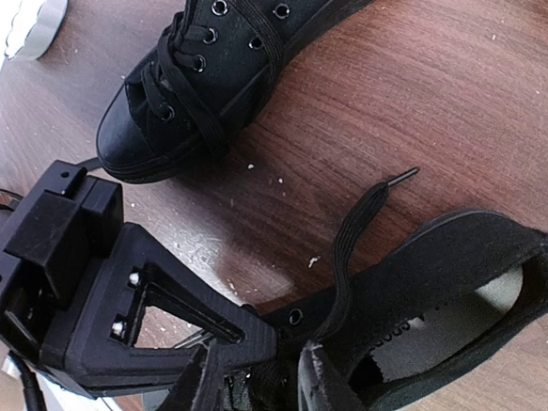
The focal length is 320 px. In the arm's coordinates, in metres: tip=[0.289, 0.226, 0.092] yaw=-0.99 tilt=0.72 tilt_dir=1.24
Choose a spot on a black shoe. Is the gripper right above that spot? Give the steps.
Black shoe: at (255, 11)
Spot straight below the gripper: (301, 322)
Error right in the image ≈ -0.008 m
Error up in the image ≈ 0.135 m
Image right, in the arm's axes = (cos(yaw), sin(yaw)) = (cos(-0.99), sin(-0.99)) = (0.549, -0.836)
Image up, in the arm's axes = (-sin(yaw), cos(yaw)) = (0.836, 0.549)
Move = error right × image right + error up × image up = -0.008 × (0.549, -0.836) + 0.135 × (0.836, 0.549) = (0.108, 0.081) m
Target = tip + move = (0.289, 0.226) + (0.108, 0.081) = (0.397, 0.307) m
Length of the move = √(0.108² + 0.081²) = 0.135 m
Lined up (within 0.02 m)? 0.135 ≥ 0.02, so no
